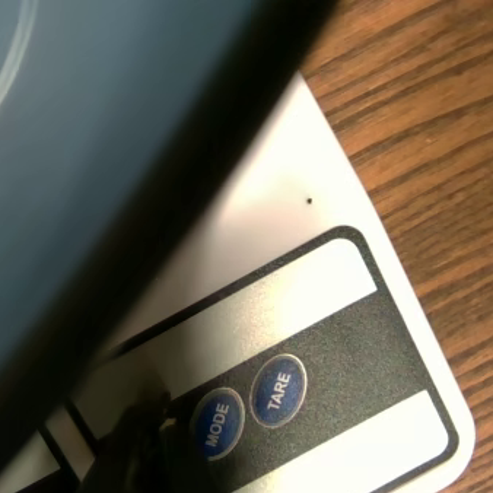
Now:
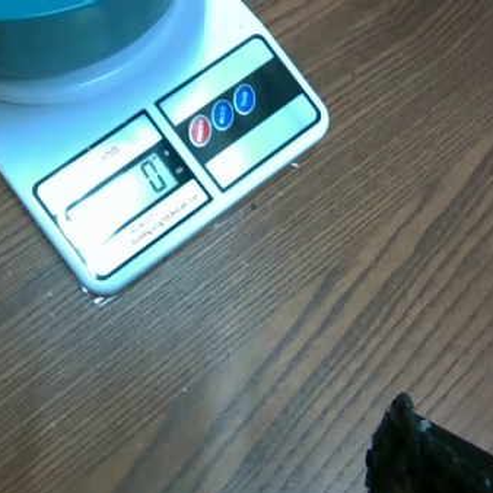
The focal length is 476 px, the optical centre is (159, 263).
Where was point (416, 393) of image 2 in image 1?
out of view
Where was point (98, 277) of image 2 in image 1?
out of view
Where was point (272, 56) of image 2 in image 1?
[372, 286]
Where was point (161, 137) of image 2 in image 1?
[58, 468]
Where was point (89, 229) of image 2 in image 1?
out of view
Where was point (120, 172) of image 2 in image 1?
out of view
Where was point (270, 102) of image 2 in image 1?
[340, 403]
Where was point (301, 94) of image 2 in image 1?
[421, 389]
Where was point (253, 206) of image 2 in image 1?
out of view
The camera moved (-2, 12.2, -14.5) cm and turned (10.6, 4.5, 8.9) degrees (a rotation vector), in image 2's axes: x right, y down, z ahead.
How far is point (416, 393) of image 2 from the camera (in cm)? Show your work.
In image 1: out of view, so can't triangulate
Depth ≈ 23.0 cm
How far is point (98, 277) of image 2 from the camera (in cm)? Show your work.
In image 1: out of view, so can't triangulate
Depth ≈ 21.9 cm
